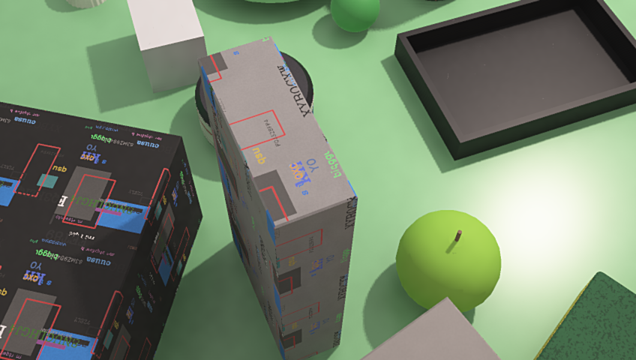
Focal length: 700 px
**What's nearer the camera in this picture, the surface at <186, 134> or the surface at <93, 125>?**
surface at <93, 125>

**How far does the block at <169, 41> lie from the point of view of this shot, in inches? Just the number.**
19.8

**How far is the surface at <456, 262> from me, looking through this camera, in inches? Just the number.**
15.9

**In this image, is the surface at <343, 302> over 33 inches away from the camera?**
no

**Is the surface at <164, 163> nearer to the point the photo was taken from than the box at <281, 195>?**
no

**how far away is the surface at <265, 152> from the camera in this shot
In inches, please. Just the number.**
11.4

**how far between the block at <169, 41> and the surface at <456, 262>
In inches, please. Just the number.**
10.1

**Along the viewing direction, how far away is the surface at <145, 348>, in inches? Just the number.**
16.0

